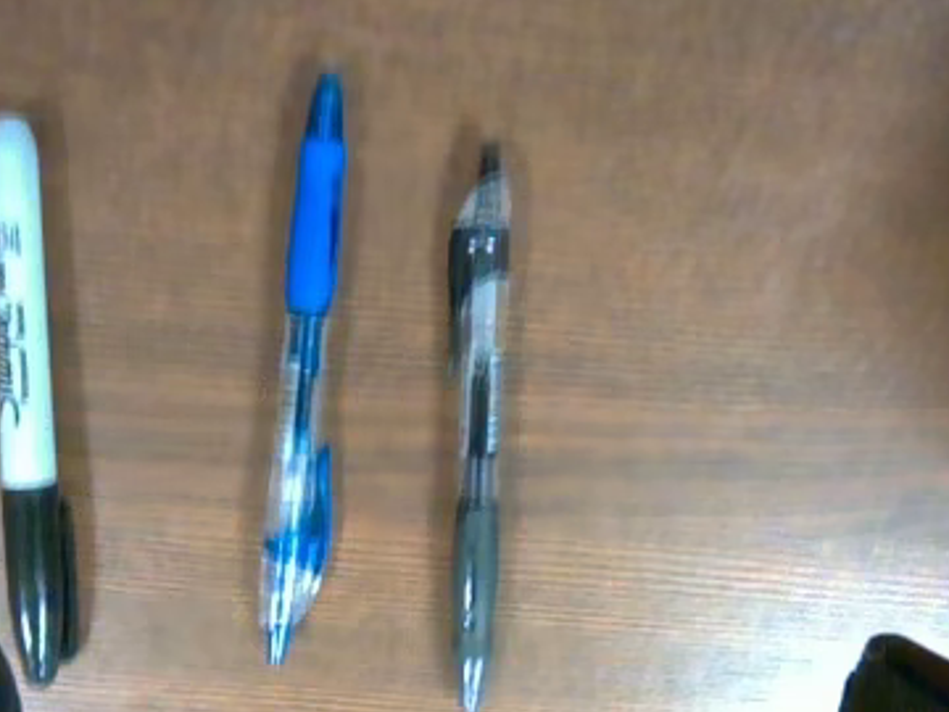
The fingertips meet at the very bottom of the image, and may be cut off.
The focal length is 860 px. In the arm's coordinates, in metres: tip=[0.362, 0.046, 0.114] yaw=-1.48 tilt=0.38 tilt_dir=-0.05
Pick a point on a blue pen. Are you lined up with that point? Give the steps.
Blue pen: pixel (299, 486)
Spot straight below the gripper: (414, 477)
Offset right in the picture ~ -0.028 m
Offset up in the picture ~ -0.001 m
Picture right, in the arm's axes = (cos(yaw), sin(yaw)) = (cos(-1.48), sin(-1.48)) = (0.091, -0.996)
Picture up, in the arm's axes = (-sin(yaw), cos(yaw)) = (0.996, 0.091)
Move = offset right * picture right + offset up * picture up = -0.028 * (0.091, -0.996) + (-0.001) * (0.996, 0.091) = (-0.004, 0.028) m
Target = tip + move = (0.362, 0.046) + (-0.004, 0.028) = (0.358, 0.074) m
Length of the move = sqrt((-0.004)**2 + 0.028**2) = 0.028 m
Lined up (within 0.02 m)? 0.028 >= 0.02, so no
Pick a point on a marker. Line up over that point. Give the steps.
Marker: pixel (35, 510)
Spot straight below the gripper: (414, 477)
Offset right in the picture ~ -0.091 m
Offset up in the picture ~ -0.007 m
Picture right, in the arm's axes = (cos(yaw), sin(yaw)) = (cos(-1.48), sin(-1.48)) = (0.091, -0.996)
Picture up, in the arm's axes = (-sin(yaw), cos(yaw)) = (0.996, 0.091)
Move = offset right * picture right + offset up * picture up = -0.091 * (0.091, -0.996) + (-0.007) * (0.996, 0.091) = (-0.015, 0.090) m
Target = tip + move = (0.362, 0.046) + (-0.015, 0.090) = (0.347, 0.136) m
Length of the move = sqrt((-0.015)**2 + 0.090**2) = 0.091 m
Lined up before moving (within 0.02 m)? 0.091 >= 0.02, so no
